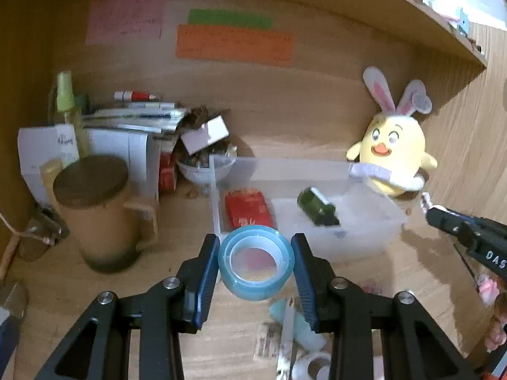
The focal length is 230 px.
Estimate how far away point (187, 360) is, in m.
0.156
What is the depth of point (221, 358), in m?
0.164
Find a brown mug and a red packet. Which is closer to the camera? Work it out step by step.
Brown mug: at (97, 205), depth ≈ 16.7 cm
Red packet: at (247, 208), depth ≈ 31.9 cm
Comparison: 16.7 < 31.9
Closer: brown mug
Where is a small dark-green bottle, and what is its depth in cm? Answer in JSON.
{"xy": [312, 201], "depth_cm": 33.7}
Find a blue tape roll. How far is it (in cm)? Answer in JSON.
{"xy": [253, 236], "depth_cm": 11.7}
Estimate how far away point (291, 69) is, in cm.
38.9
